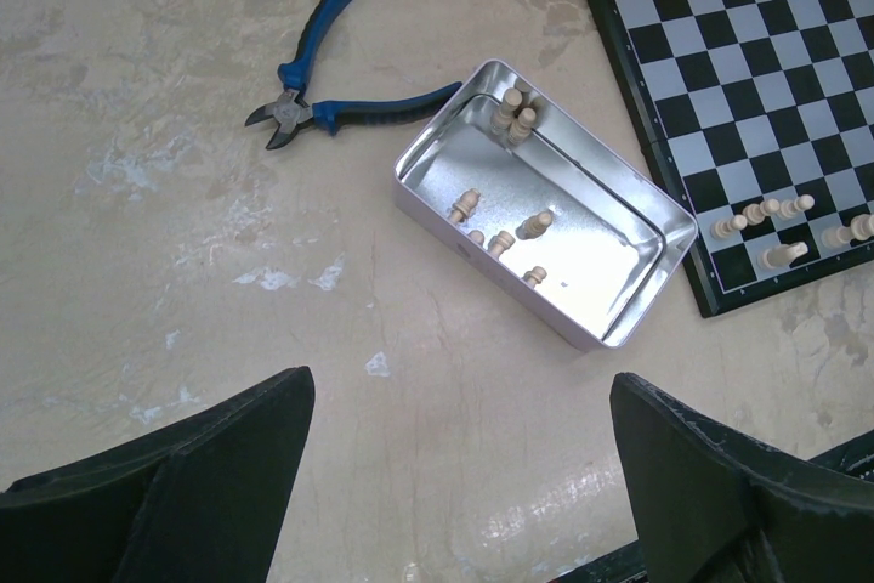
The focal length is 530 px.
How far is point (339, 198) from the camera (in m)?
0.373
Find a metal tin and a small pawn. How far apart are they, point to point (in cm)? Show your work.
Metal tin: pixel (618, 239), depth ≈ 40.5 cm
Small pawn: pixel (521, 126), depth ≈ 38.9 cm
Offset in the image plane ≈ 11.2 cm
Depth offset = 40.5 - 38.9 = 1.6 cm
Straight-line distance = √(offset in the image plane² + depth offset²) = √(11.2² + 1.6²) = 11.3 cm
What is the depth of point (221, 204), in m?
0.358
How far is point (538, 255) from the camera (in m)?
0.393
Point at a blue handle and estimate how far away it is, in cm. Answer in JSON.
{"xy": [293, 72], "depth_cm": 35.8}
